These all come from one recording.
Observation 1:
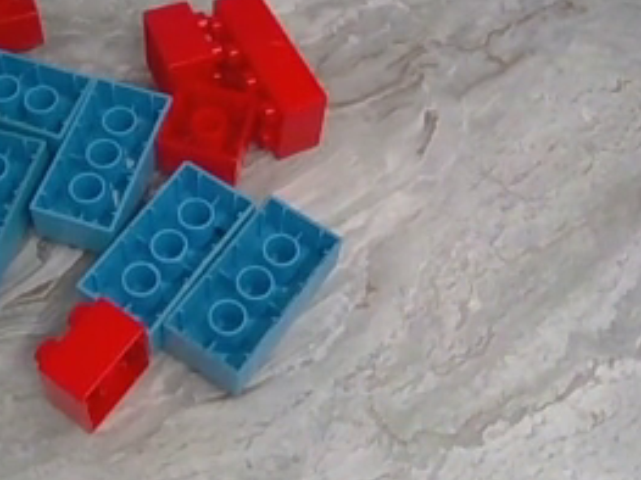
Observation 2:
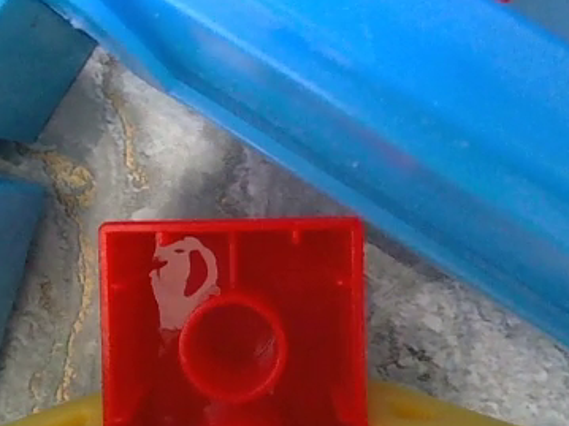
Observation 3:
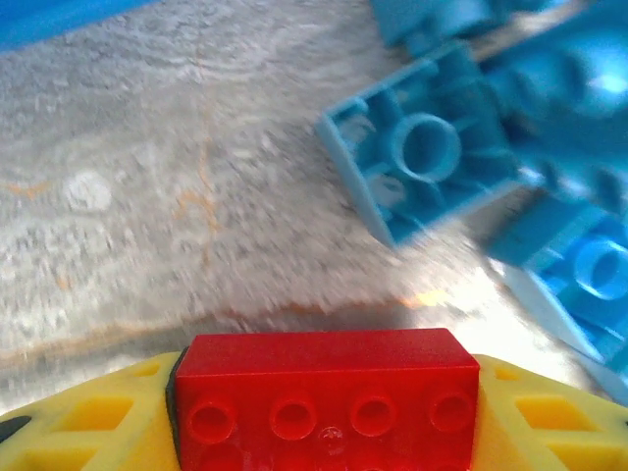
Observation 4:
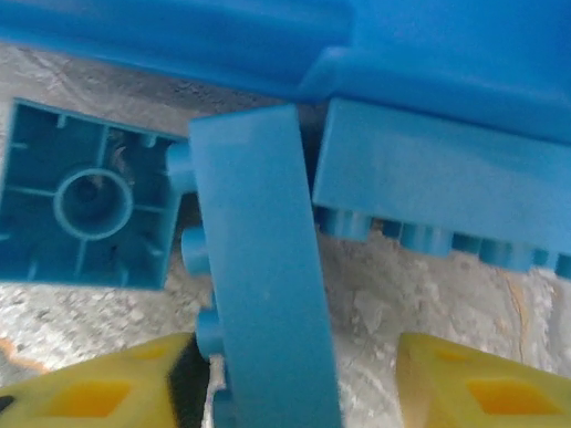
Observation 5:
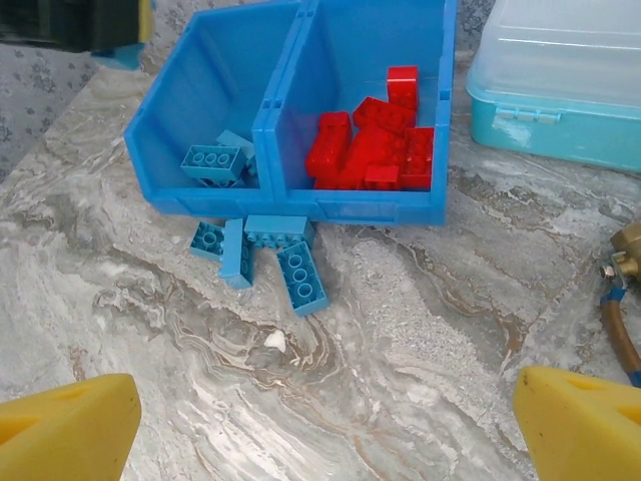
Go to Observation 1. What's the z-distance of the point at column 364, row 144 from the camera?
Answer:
Its depth is about 39.0 cm.
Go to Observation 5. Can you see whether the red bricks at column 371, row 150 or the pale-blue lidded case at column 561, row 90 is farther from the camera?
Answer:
That's the red bricks.
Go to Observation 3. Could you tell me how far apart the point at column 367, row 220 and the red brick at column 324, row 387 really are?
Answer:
About 4.1 cm apart.
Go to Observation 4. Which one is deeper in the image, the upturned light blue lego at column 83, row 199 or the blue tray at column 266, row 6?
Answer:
The upturned light blue lego is more distant.
